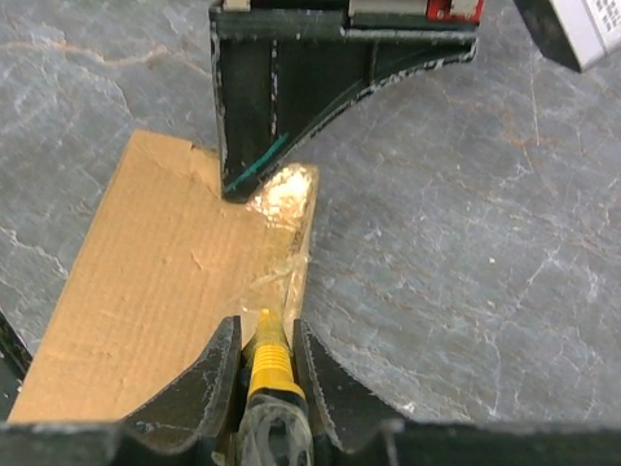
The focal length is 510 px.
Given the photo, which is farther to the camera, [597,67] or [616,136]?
[597,67]

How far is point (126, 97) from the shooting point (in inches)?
12.40

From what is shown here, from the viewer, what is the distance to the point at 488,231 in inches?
11.64

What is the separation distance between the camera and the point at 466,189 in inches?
12.12

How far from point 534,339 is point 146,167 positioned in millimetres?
215

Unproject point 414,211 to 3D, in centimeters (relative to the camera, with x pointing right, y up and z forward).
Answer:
(6.0, 1.2, 29.7)

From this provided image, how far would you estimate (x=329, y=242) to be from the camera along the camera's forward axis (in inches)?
11.08

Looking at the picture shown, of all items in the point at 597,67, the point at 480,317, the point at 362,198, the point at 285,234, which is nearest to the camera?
the point at 285,234

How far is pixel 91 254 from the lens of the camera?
0.21 meters

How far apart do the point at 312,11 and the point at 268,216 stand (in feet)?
0.30

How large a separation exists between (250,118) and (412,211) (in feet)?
0.41

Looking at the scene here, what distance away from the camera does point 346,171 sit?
30.5 centimetres

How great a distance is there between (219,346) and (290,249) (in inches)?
4.16

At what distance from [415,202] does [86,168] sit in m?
0.19

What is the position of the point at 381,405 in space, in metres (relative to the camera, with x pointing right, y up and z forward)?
(0.012, -0.031, 0.089)

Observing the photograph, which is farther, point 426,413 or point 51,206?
point 51,206

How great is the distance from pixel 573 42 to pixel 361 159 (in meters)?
0.14

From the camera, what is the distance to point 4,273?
25.3 centimetres

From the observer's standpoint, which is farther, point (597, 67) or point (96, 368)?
point (597, 67)

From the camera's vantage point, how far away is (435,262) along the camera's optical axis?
0.28 meters

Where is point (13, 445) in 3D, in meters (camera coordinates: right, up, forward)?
(-0.020, -0.014, 0.032)

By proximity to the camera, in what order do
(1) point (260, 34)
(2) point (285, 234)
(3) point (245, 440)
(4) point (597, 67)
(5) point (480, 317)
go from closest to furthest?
(3) point (245, 440)
(1) point (260, 34)
(2) point (285, 234)
(5) point (480, 317)
(4) point (597, 67)

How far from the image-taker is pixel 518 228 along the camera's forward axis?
0.30 metres
